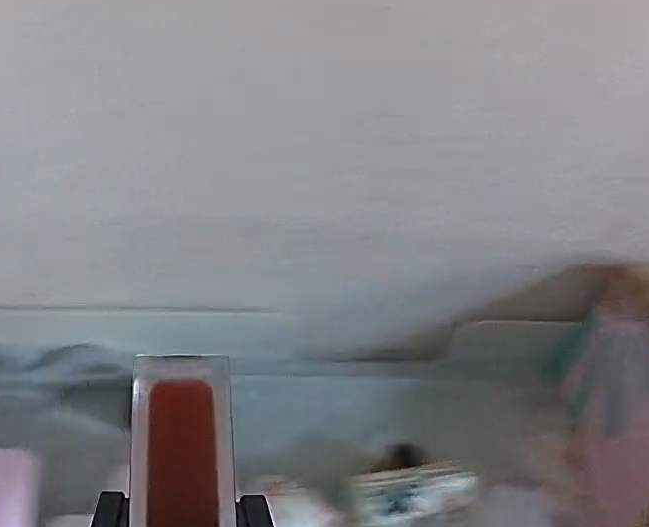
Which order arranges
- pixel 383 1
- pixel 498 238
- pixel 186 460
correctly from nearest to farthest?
pixel 186 460, pixel 383 1, pixel 498 238

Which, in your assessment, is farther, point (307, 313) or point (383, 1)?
point (307, 313)

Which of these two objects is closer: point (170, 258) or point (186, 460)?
point (186, 460)

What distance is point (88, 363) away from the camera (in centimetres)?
32.6

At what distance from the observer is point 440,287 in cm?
31.7

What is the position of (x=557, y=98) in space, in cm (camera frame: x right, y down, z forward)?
(10.6, -7.6, 25.1)

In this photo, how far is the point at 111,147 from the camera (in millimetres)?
249

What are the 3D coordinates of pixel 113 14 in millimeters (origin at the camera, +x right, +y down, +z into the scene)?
(-74, -100, 212)

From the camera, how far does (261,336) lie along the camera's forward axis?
0.330 m

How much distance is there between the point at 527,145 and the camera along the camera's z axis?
26.6 cm

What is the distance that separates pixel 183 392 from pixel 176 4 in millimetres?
161

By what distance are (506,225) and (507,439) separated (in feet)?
0.493

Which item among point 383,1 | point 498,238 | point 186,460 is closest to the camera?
point 186,460

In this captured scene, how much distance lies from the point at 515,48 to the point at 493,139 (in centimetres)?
4.4

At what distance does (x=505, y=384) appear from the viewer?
0.379 metres

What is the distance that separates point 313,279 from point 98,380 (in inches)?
5.42

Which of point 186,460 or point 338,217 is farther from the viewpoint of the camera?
point 338,217

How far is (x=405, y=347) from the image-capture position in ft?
1.140

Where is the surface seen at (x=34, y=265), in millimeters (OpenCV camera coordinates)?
(-145, -2, 283)

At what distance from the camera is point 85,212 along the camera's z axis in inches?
10.57

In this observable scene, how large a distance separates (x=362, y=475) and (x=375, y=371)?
0.063 meters

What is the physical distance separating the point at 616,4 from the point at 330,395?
267 mm

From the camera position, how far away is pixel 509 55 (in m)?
0.238
